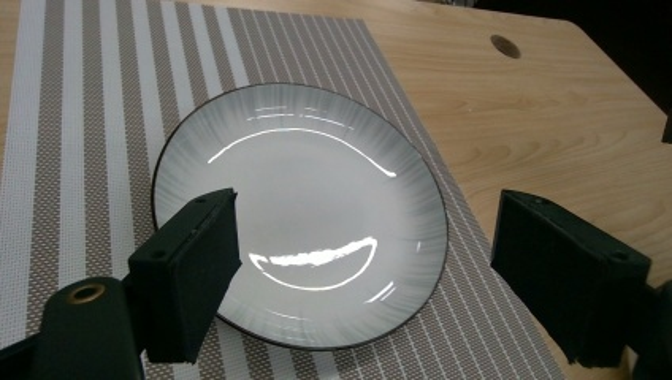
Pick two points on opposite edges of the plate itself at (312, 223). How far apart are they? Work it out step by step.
Physical size ≈ 17.1 cm
Endpoints: (223, 95), (386, 331)
Size in the image = √((386 - 223)² + (331 - 95)²) = 287 px
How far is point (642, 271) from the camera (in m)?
0.063
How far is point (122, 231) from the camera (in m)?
0.187
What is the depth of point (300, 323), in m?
0.188
